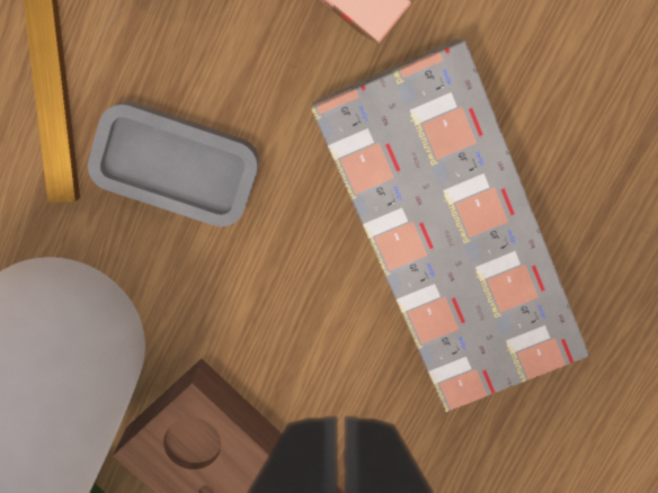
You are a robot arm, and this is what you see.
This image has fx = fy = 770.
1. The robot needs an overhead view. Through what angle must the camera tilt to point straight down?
17°
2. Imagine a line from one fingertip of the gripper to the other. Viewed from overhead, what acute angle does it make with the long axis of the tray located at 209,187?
19°
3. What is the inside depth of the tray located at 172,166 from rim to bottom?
0.4 inches
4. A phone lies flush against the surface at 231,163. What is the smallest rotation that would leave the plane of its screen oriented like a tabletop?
0°
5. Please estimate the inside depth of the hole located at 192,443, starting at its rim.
0.3 inches
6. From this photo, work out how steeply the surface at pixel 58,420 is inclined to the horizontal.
89°
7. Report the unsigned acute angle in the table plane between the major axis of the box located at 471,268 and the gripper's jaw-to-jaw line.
66°
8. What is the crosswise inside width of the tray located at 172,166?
1.6 inches
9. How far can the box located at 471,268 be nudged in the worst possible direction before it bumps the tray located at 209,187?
1.8 inches
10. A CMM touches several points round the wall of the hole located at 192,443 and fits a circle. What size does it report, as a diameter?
1.5 inches
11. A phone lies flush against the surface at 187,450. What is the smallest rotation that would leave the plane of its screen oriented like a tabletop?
0°
